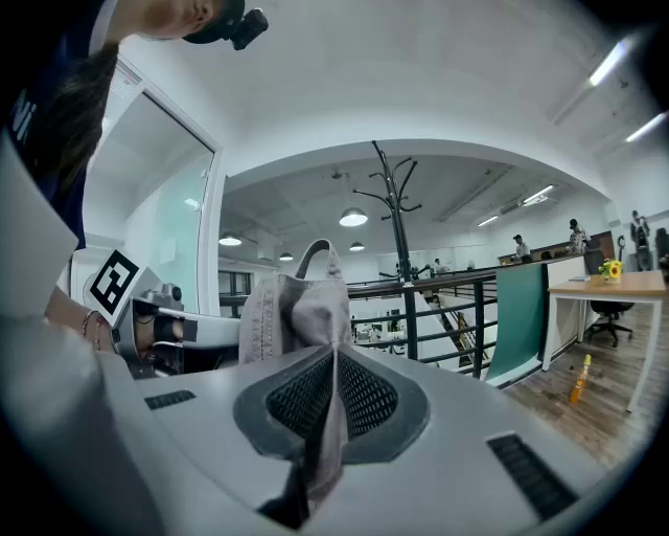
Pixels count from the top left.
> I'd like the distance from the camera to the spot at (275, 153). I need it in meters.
1.198
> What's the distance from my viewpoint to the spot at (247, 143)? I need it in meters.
1.272
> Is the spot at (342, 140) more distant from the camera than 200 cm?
No.
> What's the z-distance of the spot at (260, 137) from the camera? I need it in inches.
49.2
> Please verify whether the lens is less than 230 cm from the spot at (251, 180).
Yes.
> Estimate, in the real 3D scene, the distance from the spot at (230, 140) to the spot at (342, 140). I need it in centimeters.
116.7
